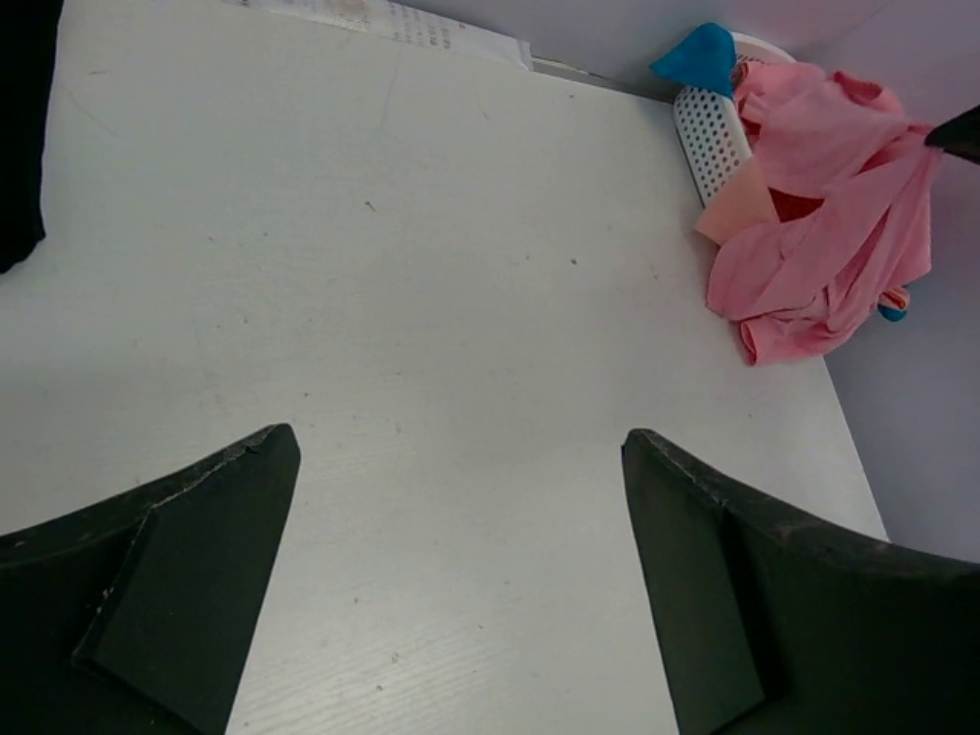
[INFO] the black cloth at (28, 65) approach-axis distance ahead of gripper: 0.291 meters
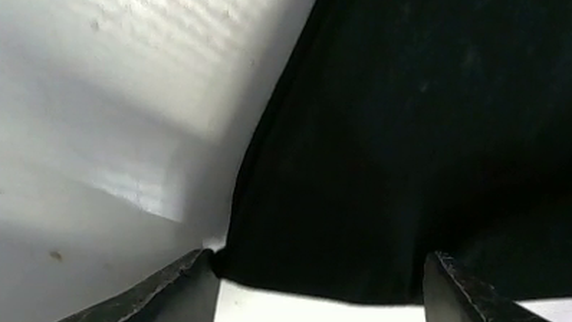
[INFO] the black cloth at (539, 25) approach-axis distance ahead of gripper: 0.067 meters
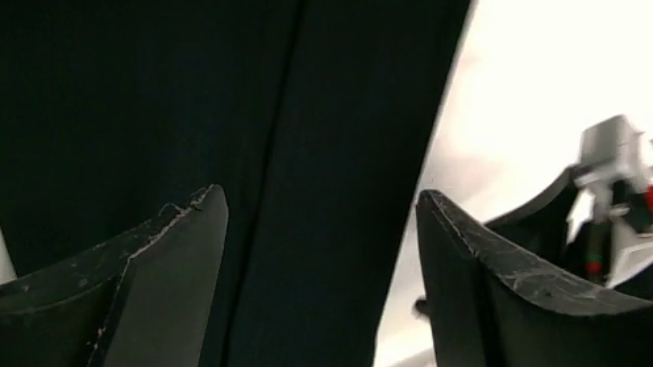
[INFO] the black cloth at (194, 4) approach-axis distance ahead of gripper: 0.112 meters
